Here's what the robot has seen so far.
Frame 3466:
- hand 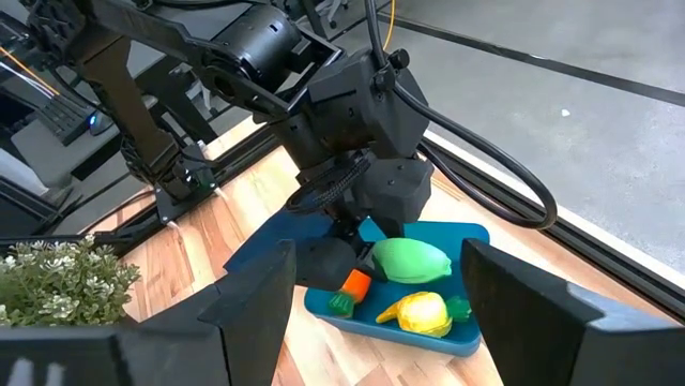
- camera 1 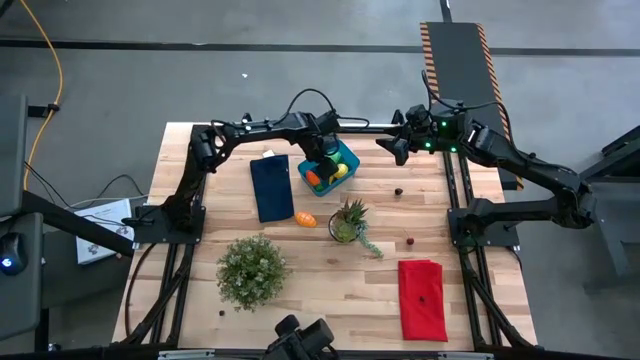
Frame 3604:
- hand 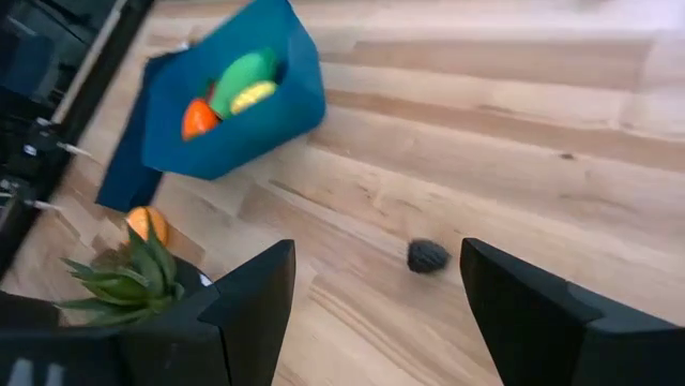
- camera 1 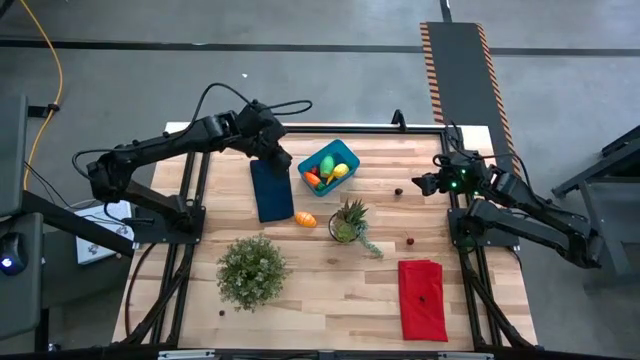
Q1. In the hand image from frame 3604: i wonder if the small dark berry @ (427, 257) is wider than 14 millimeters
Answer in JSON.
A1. {"estimate": true}

